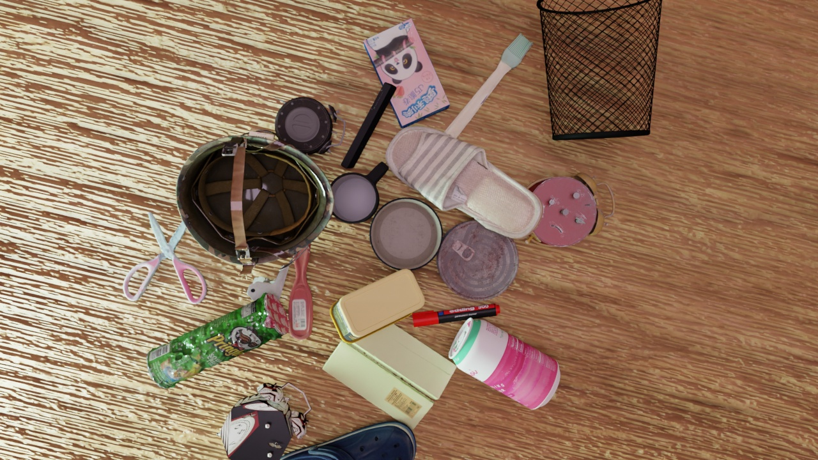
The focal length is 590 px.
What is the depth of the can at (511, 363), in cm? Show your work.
Edge pixels: (455, 336), (555, 392)
True size across the view ≈ 18.5 cm
Apparent size = √((555 - 455)² + (392 - 336)²) = 115 px
Depth = focal length × true size / apparent size = 590 × 18.5 / 115 = 94.9 cm
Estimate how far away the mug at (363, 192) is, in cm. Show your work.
Edge pixels: (385, 163), (337, 218)
True size across the view ≈ 11.6 cm
Apparent size = √((385 - 337)² + (218 - 163)²) = 73 px
Depth = focal length × true size / apparent size = 590 × 11.6 / 73 = 93.8 cm
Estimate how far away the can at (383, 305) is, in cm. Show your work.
Edge pixels: (334, 325), (418, 285)
True size across the view ≈ 14.5 cm
Apparent size = √((418 - 334)² + (325 - 285)²) = 93 px
Depth = focal length × true size / apparent size = 590 × 14.5 / 93 = 92.0 cm
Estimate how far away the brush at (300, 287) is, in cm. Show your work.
Edge pixels: (302, 249), (302, 339)
True size across the view ≈ 14.7 cm
Apparent size = 339 - 249 = 90 px
Depth = focal length × true size / apparent size = 590 × 14.7 / 90 = 96.4 cm
